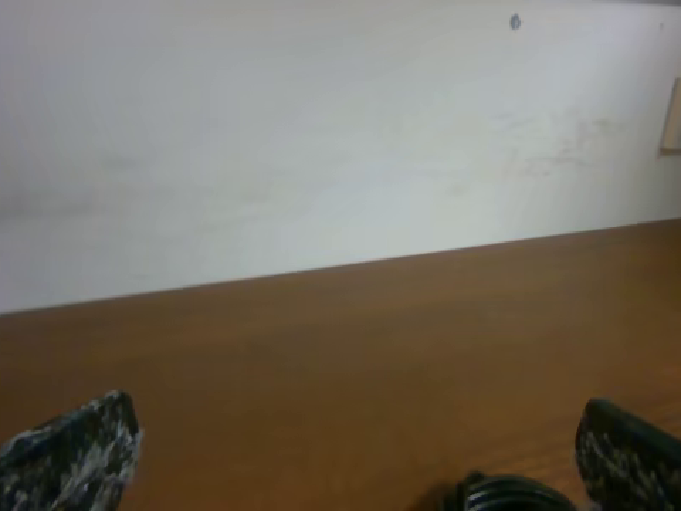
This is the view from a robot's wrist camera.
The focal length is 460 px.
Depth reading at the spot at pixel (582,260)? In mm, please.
686 mm

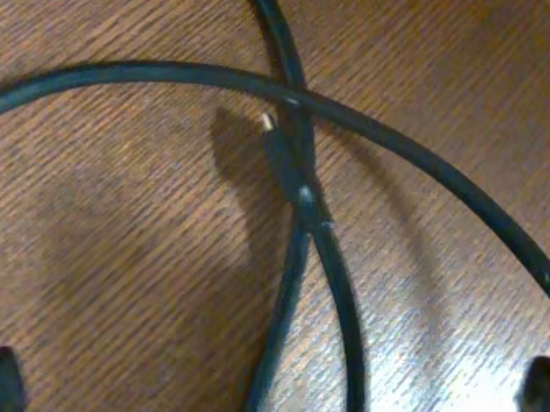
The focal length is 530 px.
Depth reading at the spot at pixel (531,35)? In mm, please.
178 mm

